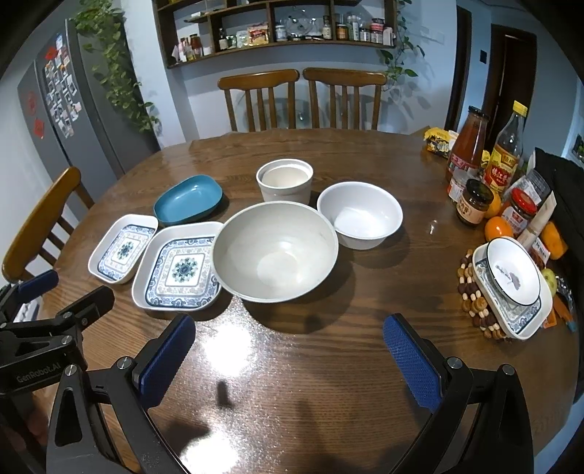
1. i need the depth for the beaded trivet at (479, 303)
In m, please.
about 0.201 m
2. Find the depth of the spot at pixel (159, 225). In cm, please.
about 36.6 cm
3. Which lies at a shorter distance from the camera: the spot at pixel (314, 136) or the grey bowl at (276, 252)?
the grey bowl at (276, 252)
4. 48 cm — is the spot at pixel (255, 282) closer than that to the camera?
yes
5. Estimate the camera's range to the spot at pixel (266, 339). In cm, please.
about 23.5 cm
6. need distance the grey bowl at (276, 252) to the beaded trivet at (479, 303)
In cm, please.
about 28.0 cm
